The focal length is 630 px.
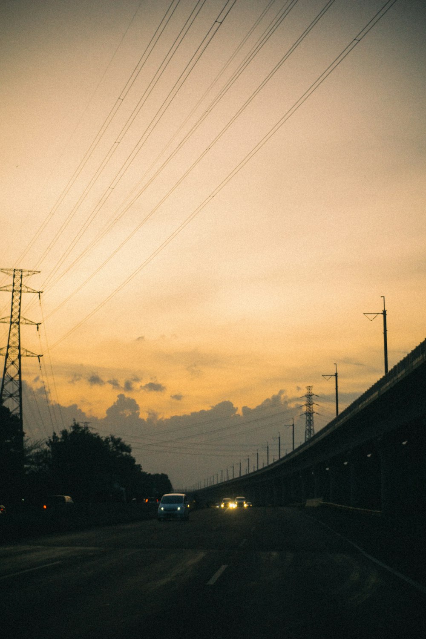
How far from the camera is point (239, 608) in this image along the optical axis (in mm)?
9836

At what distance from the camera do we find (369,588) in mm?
11828

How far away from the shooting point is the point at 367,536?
25.8 meters

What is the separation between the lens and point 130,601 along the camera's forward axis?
10344mm

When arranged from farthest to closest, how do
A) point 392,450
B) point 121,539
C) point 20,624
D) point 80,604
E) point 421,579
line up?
point 392,450 → point 121,539 → point 421,579 → point 80,604 → point 20,624

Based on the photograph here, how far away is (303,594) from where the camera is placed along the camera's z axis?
11.1 meters

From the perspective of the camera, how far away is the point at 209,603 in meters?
10.2

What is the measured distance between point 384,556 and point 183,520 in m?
25.7

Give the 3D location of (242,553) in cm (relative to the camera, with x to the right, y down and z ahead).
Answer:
(86, 689, 1845)

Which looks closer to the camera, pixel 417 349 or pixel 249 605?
pixel 249 605

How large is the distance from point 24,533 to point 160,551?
41.1 ft

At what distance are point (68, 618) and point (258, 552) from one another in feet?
34.6

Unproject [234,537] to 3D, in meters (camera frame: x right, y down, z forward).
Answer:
(0.83, 8.62, 24.75)

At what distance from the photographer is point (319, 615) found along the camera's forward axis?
932 cm

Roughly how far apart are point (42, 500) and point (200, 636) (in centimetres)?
4650

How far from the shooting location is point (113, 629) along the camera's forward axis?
8.34 m

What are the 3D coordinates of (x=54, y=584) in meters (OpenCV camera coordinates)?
(-3.12, 5.21, 12.30)

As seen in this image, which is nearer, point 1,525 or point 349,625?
point 349,625

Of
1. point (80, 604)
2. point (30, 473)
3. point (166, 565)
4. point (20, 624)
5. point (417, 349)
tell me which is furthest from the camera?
point (30, 473)

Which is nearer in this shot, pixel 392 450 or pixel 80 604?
pixel 80 604

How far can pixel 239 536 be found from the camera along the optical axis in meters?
25.2

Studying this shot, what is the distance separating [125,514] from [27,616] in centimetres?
3994

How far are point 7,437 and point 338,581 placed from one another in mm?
49460
